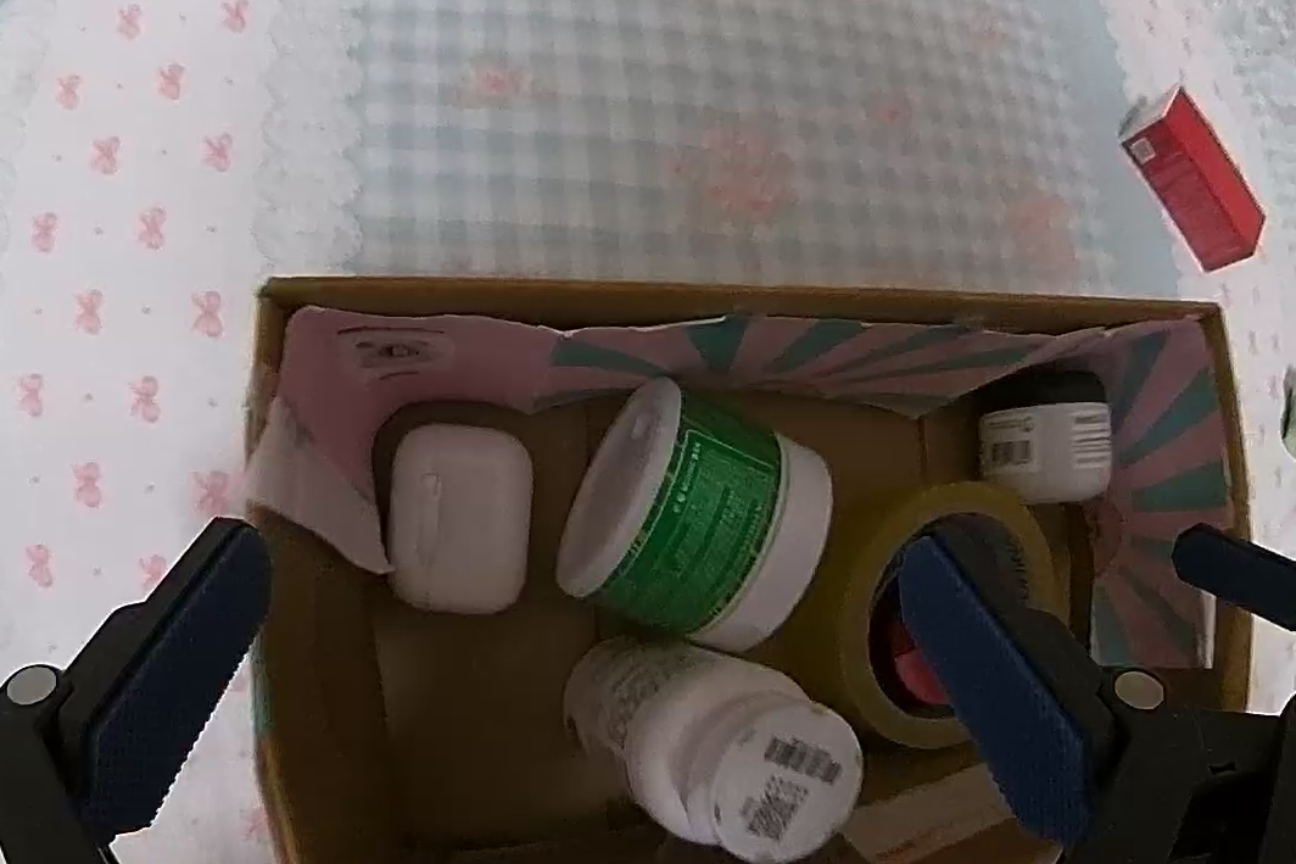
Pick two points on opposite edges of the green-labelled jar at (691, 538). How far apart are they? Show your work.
Physical size ≈ 6.3 cm
Endpoints: (645, 631), (750, 421)
Apparent size = √((750 - 645)² + (631 - 421)²) = 235 px
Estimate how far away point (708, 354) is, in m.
0.19
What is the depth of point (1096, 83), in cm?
33.4
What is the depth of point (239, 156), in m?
0.24
